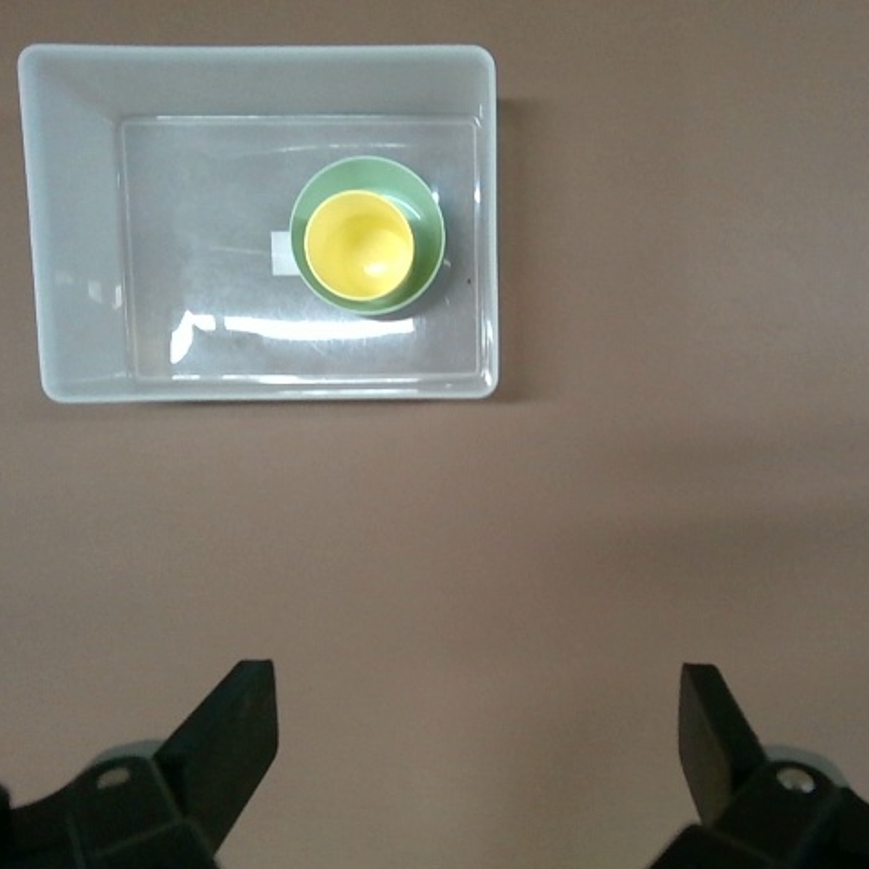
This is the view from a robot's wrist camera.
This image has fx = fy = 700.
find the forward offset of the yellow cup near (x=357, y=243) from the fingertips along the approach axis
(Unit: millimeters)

Approx. 375 mm.

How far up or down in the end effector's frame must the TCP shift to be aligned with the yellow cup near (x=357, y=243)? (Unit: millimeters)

Move 178 mm up.

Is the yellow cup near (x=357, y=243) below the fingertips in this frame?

No.

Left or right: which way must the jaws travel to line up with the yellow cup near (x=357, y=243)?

I'm going with left.

